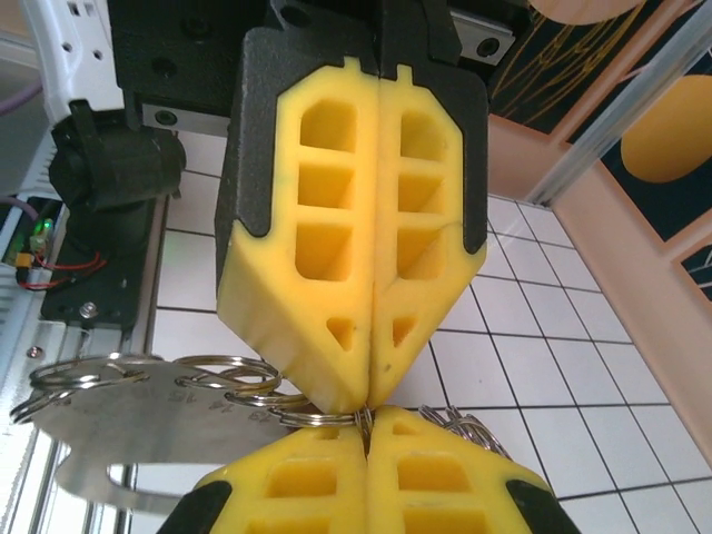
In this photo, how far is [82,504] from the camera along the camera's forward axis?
29.3 cm

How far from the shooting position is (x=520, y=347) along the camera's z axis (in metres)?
0.58

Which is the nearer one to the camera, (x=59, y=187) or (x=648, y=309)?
(x=59, y=187)

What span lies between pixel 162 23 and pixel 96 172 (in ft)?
0.87

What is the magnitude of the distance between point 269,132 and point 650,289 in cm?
82.4

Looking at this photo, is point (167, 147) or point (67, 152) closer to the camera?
point (67, 152)

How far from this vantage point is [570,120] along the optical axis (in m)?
0.80

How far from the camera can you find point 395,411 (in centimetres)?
8.7

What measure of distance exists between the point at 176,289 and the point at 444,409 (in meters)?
0.30

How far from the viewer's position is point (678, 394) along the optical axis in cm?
65.4

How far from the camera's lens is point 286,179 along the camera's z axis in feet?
0.25

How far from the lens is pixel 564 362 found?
1.962ft

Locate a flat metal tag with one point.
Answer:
(134,429)

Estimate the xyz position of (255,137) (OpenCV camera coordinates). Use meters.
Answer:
(-0.017, -0.023, 0.074)

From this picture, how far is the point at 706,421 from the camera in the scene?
624 millimetres

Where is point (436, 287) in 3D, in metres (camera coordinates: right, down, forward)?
(0.016, 0.003, 0.084)

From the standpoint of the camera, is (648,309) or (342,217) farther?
(648,309)

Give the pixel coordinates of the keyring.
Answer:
(227, 374)

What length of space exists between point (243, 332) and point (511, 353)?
532 millimetres
